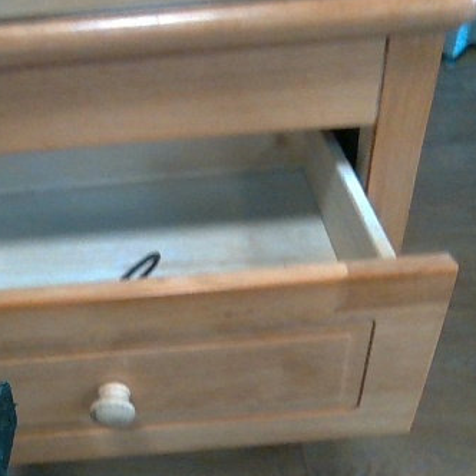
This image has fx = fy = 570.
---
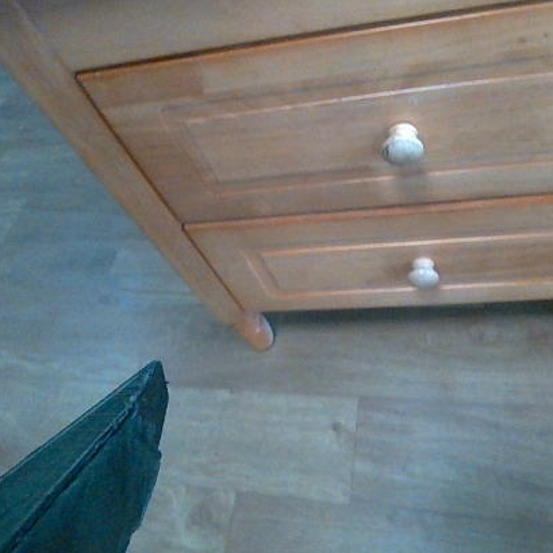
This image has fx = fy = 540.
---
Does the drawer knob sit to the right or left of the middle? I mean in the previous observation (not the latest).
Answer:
Left
